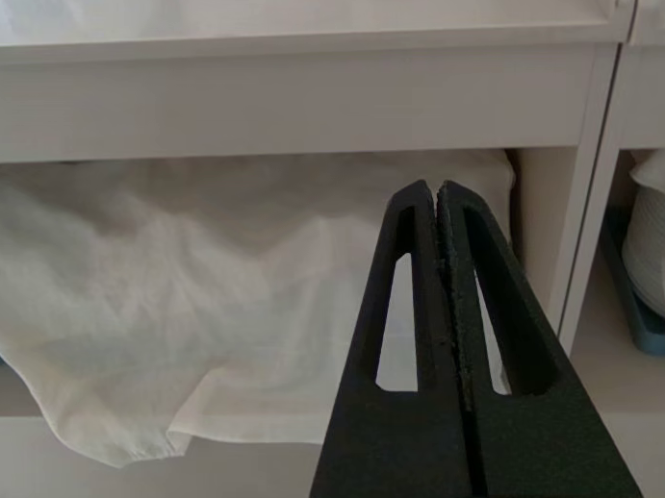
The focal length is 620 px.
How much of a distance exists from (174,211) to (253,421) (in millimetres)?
272

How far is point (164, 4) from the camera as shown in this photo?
498 mm

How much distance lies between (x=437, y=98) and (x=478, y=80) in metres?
0.033

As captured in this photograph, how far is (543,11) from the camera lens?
430 mm

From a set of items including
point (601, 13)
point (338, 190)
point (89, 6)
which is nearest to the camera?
point (601, 13)

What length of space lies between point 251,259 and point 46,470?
0.466m

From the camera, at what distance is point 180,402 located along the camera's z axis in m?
0.813

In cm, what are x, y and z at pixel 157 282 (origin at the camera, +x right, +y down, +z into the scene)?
(-20.8, 3.9, 77.3)

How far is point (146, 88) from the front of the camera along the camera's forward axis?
479 mm

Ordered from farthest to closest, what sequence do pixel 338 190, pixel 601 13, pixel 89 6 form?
pixel 338 190 → pixel 89 6 → pixel 601 13

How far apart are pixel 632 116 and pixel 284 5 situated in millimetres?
280

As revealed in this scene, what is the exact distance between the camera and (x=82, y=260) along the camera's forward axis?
793mm

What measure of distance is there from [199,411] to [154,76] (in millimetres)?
462

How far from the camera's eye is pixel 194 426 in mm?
789

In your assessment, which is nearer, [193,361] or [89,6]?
[89,6]

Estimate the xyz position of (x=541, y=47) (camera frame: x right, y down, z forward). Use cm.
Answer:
(14.7, -14.2, 42.7)

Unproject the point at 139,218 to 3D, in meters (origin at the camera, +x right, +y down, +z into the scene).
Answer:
(-0.229, -0.037, 0.770)

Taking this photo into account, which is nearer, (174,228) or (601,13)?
(601,13)

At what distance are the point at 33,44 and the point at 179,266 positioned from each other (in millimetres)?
341

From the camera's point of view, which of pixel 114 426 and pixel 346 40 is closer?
pixel 346 40

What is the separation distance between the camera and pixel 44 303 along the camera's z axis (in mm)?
808

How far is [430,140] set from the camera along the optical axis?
49.2 centimetres

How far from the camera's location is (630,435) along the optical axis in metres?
0.758
